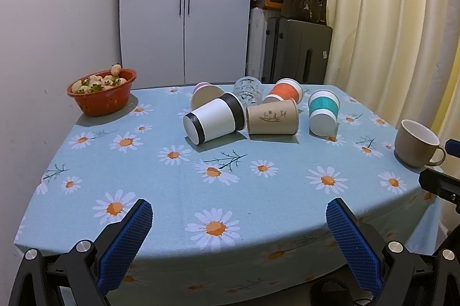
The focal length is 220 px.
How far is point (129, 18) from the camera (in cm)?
128.1
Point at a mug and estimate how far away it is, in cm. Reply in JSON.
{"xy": [417, 144], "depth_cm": 31.4}
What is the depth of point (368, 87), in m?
1.08
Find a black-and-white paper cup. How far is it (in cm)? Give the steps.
Pixel: (221, 117)
Opposite edges: (188, 136), (242, 105)
Size in the image = sqrt((242 - 188)^2 + (136 - 105)^2) = 62 px
True size: about 10.6 cm
Depth = focal length * true size / size in the image = 220 * 10.6 / 62 = 37.6 cm
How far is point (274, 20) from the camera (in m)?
1.26
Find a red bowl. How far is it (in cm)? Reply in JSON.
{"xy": [107, 101], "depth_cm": 41.3}
